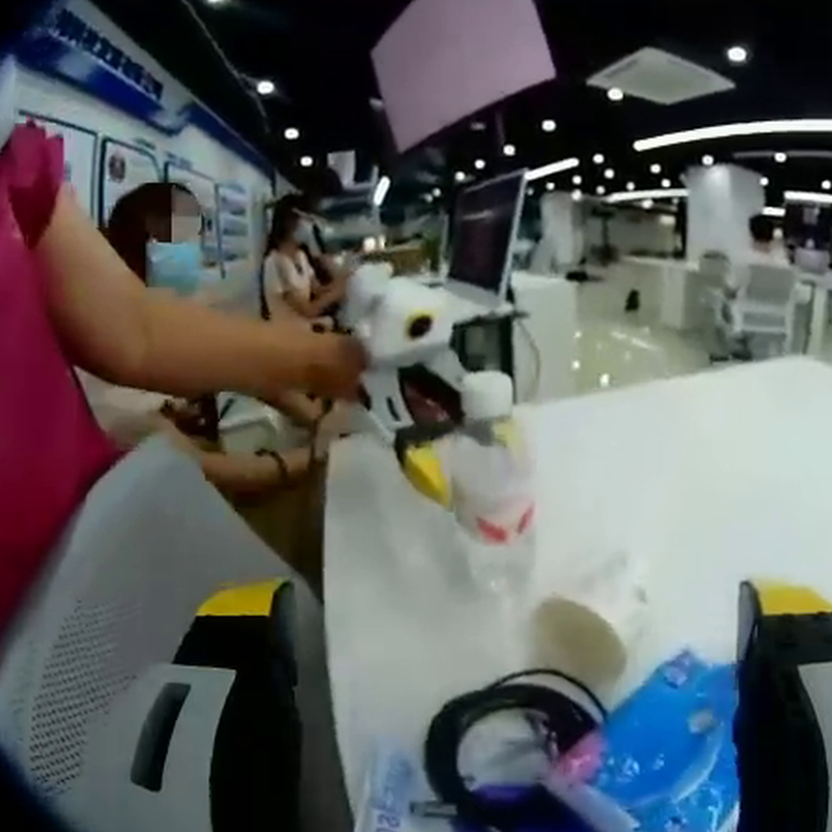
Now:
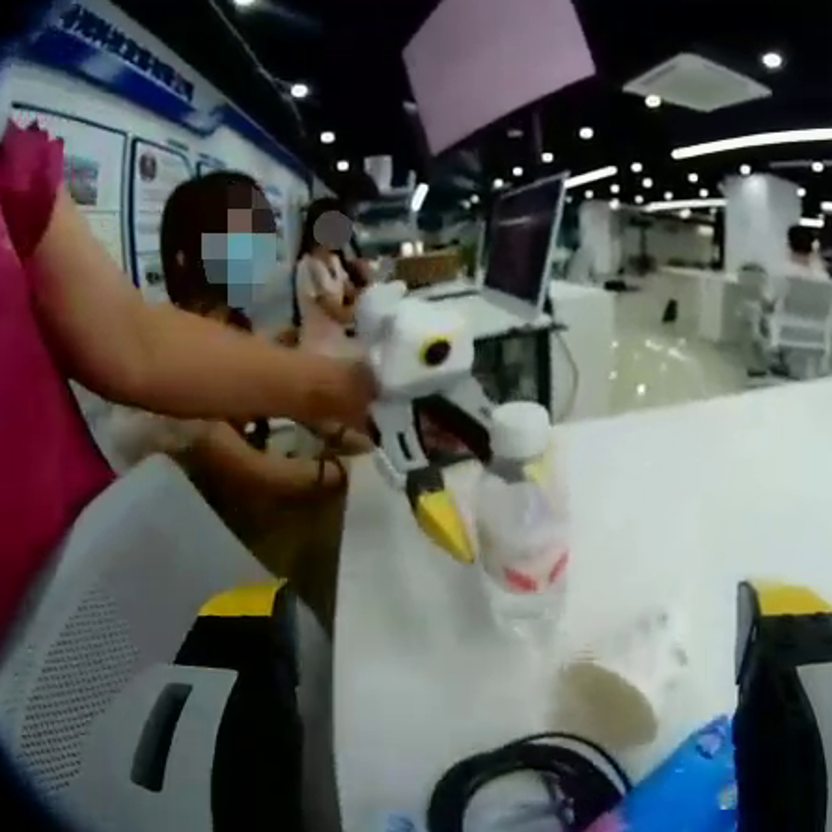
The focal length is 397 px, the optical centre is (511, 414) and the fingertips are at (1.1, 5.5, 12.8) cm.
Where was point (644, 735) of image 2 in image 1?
[614, 668]
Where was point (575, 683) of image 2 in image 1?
[547, 621]
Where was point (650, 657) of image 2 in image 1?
[612, 595]
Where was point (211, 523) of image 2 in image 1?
[214, 498]
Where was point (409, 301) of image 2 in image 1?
[397, 281]
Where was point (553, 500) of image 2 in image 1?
[521, 463]
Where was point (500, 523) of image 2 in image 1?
[473, 479]
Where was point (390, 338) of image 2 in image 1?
[380, 313]
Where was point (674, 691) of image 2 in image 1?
[638, 627]
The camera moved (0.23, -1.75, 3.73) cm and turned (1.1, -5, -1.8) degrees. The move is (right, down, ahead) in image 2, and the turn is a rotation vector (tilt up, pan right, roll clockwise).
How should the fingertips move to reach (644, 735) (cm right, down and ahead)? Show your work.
Match in image 1: (614, 668)
Lens distortion: too large to triangulate
Depth ≈ 15.4 cm
Right of the camera ≈ 7.2 cm
Down from the camera ≈ 17.5 cm
Offset = (right, down, depth) − fingertips = (7.2, 17.5, 15.4) − (1.1, 5.5, 12.8) = (6.1, 12.0, 2.6) cm
Is that point where the fingertips would close? no
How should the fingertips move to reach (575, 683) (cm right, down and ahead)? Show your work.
Match in image 1: (547, 621)
Lens distortion: too large to triangulate
Depth ≈ 18.8 cm
Right of the camera ≈ 3.7 cm
Down from the camera ≈ 15.5 cm
Offset = (right, down, depth) − fingertips = (3.7, 15.5, 18.8) − (1.1, 5.5, 12.8) = (2.6, 10.0, 6.0) cm
Is that point where the fingertips would close? no
